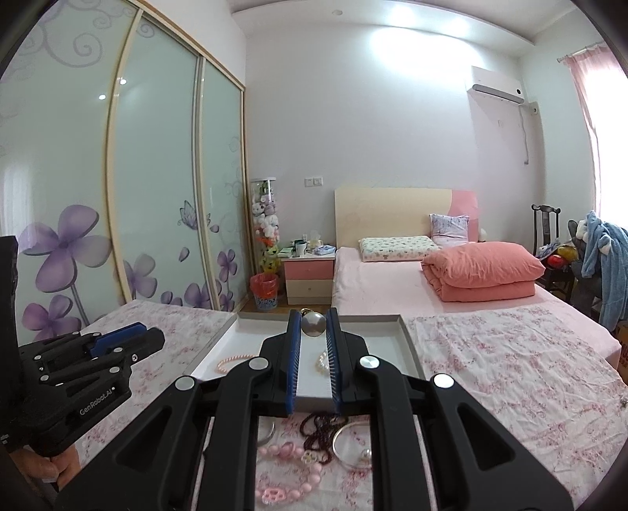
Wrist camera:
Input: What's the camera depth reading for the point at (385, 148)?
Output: It's 210 centimetres away.
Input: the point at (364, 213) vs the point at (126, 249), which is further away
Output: It's the point at (364, 213).
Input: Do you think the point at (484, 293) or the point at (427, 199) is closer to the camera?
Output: The point at (484, 293) is in front.
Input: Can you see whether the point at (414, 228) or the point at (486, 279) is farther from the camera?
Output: That would be the point at (414, 228).
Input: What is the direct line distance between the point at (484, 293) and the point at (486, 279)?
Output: ~8 centimetres
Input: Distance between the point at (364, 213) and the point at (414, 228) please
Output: That's roughly 50 centimetres.
